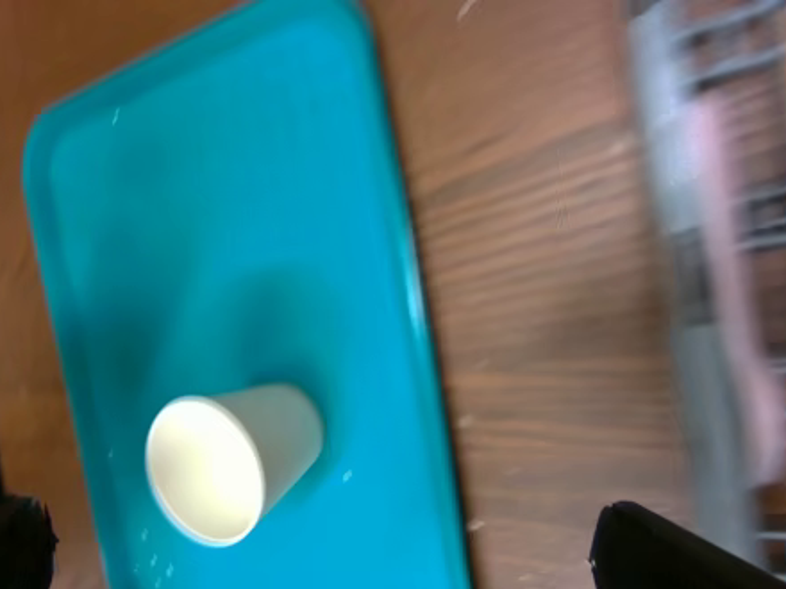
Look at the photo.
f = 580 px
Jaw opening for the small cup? Approx. 3.8 in.
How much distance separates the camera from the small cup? Approx. 11.5 in.
